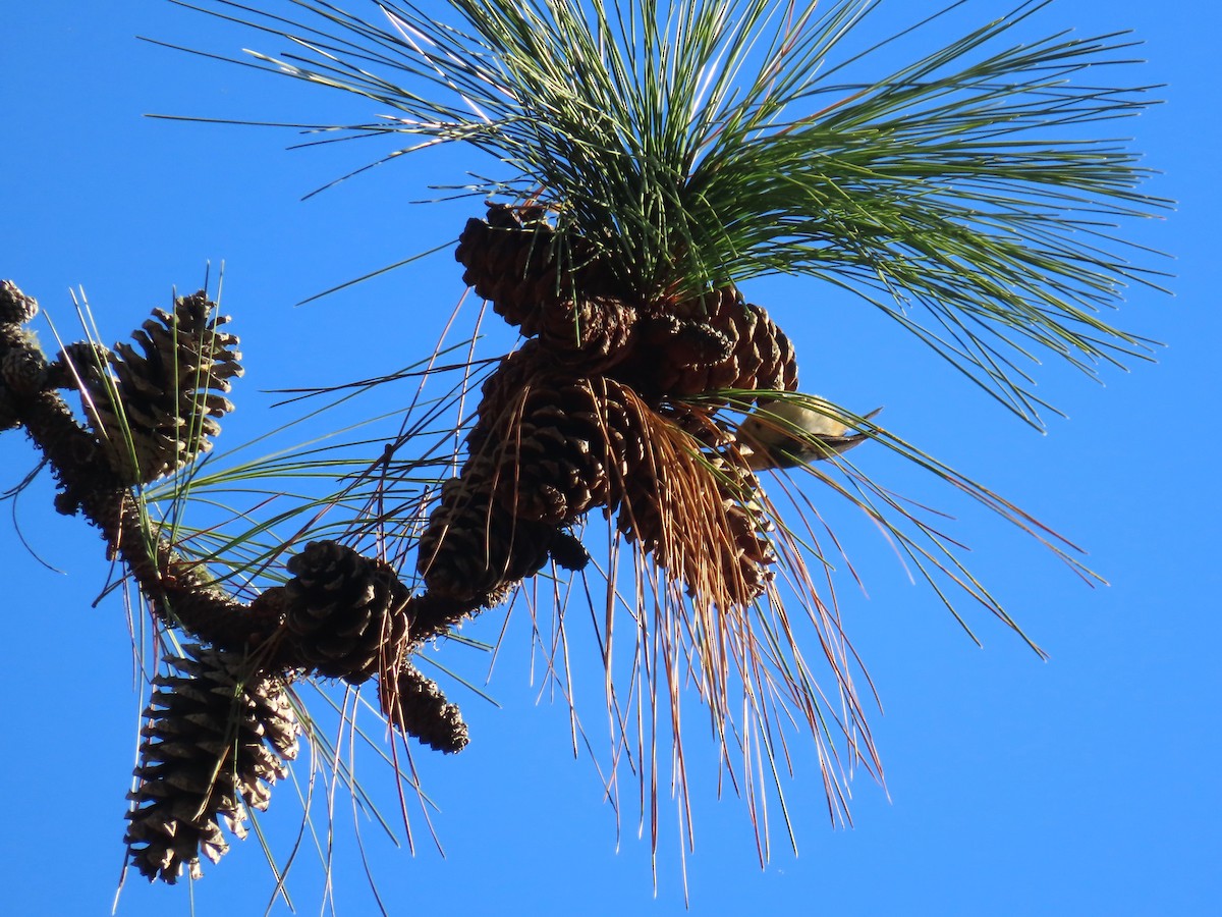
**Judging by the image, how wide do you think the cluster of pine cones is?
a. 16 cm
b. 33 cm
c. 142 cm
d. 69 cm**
a

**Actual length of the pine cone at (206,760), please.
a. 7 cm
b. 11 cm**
b

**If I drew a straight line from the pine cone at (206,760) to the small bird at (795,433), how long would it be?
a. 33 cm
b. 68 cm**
a

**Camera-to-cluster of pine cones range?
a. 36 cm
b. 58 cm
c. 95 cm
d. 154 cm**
c

